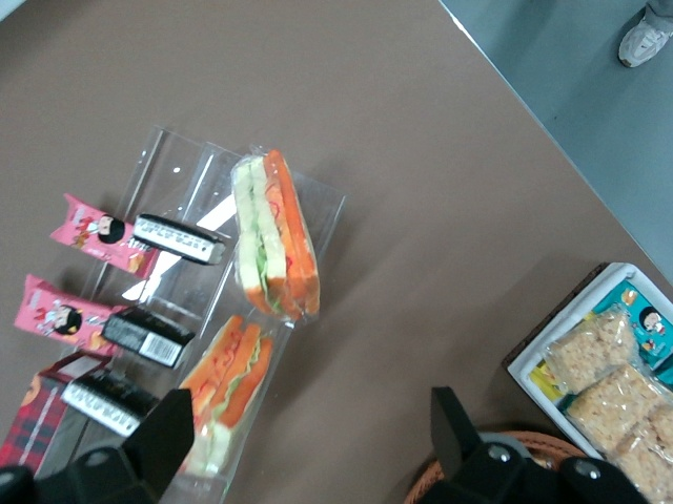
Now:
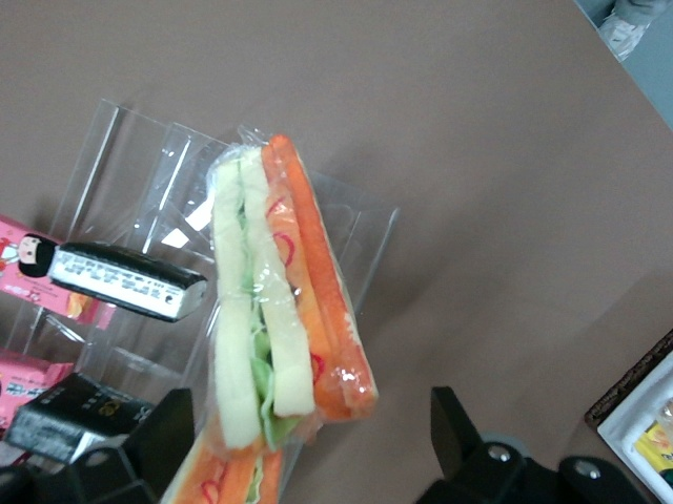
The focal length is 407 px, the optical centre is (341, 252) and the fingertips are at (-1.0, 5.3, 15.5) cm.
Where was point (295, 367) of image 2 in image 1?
[279, 259]
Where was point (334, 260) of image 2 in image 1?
[301, 216]
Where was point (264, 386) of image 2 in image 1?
[262, 267]
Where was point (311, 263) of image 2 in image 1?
[288, 216]
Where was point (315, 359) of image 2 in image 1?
[288, 258]
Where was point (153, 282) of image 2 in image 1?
[194, 239]
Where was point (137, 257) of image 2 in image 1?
[184, 224]
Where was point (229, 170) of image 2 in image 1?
[244, 169]
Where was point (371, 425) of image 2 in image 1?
[341, 365]
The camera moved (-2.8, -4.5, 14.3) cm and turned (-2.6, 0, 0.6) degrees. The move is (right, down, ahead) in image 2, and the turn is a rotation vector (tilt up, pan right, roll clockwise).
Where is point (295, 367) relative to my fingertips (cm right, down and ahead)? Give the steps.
In image 1: (279, 259)
Lens distortion: small
Without the rotation = (279, 259) rotated by (2.6, 0, -0.6) degrees = (279, 241)
Disparity in y = 241 - 367 = -126 px
Pixels from centre = 241 - 252 = -11 px
Depth = (focal length · move down - pixels from centre · move ahead) / disparity = (407 · (-4.5) - (-11) · 14.3) / (-126) = (-1831.5 - (-157.3)) / (-126) = -1674.2 / (-126) = 13.3 cm
Right of the camera = (x - centre x) · depth / focal length = (295 - 341) · 13.3 / 407 = -1.5 cm
Down from the camera = (y - centre y) · depth / focal length = (367 - 252) · 13.3 / 407 = 3.8 cm
Offset = (right, down, depth) - fingertips = (-1.5, 3.8, 13.3) - (-1.0, 5.3, 15.5) = (-0.5, -1.5, -2.2) cm
If I closed now, would that point be between the fingertips? no
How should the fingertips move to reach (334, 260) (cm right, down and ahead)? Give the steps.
In image 1: (301, 216)
Lens distortion: small
Without the rotation = (301, 216) rotated by (2.6, 0, -0.6) degrees = (300, 198)
Disparity in y = 198 - 260 = -62 px
Pixels from centre = 198 - 252 = -54 px
Depth = (focal length · move down - pixels from centre · move ahead) / disparity = (407 · (-4.5) - (-54) · 14.3) / (-62) = (-1831.5 - (-772.2)) / (-62) = -1059.3 / (-62) = 17.1 cm
Right of the camera = (x - centre x) · depth / focal length = (334 - 341) · 17.1 / 407 = -0.3 cm
Down from the camera = (y - centre y) · depth / focal length = (260 - 252) · 17.1 / 407 = 0.3 cm
Offset = (right, down, depth) - fingertips = (-0.3, 0.3, 17.1) - (-1.0, 5.3, 15.5) = (0.7, -5.0, 1.6) cm
If I closed now, would that point be between the fingertips? no
